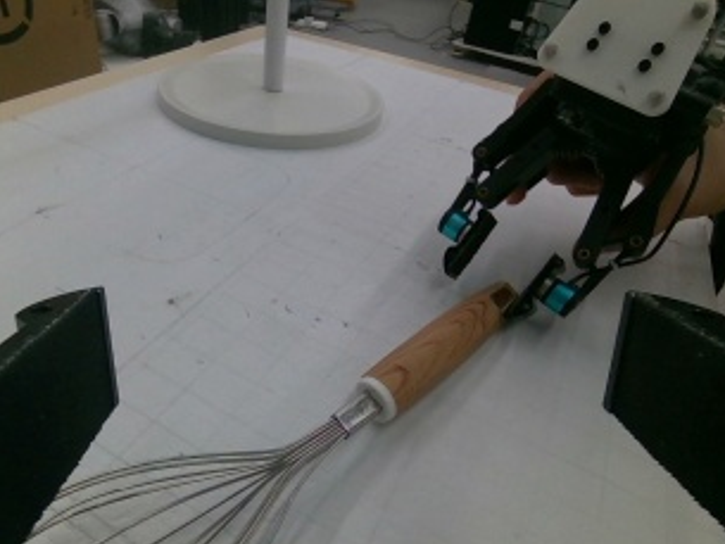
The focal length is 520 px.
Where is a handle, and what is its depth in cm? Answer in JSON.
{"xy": [414, 367], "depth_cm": 22.0}
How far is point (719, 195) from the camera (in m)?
0.283
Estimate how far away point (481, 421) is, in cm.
22.7
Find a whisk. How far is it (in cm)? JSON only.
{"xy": [191, 509], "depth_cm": 18.3}
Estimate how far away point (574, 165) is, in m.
0.295
